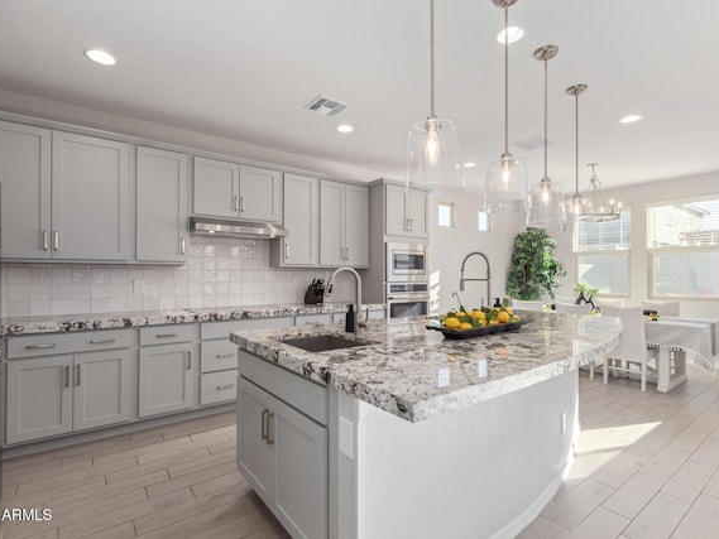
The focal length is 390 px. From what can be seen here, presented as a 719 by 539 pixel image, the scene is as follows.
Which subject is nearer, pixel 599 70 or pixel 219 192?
pixel 599 70

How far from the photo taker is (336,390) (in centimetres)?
140

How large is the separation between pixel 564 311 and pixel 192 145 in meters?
4.70

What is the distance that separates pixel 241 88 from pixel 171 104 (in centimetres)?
72

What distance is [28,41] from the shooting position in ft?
7.95

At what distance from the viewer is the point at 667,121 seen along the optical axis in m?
3.52

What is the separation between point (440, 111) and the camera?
3.39 m

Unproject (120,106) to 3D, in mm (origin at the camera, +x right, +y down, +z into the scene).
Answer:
(-2021, -1380, 3362)

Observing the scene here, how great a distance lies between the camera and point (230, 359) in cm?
359

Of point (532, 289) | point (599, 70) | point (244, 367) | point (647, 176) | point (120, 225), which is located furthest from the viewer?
point (532, 289)

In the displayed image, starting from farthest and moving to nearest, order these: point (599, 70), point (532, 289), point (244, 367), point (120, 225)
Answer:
point (532, 289) > point (120, 225) > point (599, 70) > point (244, 367)

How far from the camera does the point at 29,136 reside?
294cm

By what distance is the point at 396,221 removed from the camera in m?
4.82

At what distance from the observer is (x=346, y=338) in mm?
2050

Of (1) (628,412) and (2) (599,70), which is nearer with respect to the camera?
(2) (599,70)

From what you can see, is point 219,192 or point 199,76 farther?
point 219,192

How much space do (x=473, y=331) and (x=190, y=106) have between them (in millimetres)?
2967

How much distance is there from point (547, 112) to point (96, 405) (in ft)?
14.3

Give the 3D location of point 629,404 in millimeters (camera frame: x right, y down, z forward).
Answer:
(2615, 1307, 3743)

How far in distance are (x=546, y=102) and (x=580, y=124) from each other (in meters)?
0.87

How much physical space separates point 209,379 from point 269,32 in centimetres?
276

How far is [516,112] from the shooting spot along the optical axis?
339cm

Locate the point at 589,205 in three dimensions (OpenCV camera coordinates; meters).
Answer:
(2.38, -0.67, 4.01)
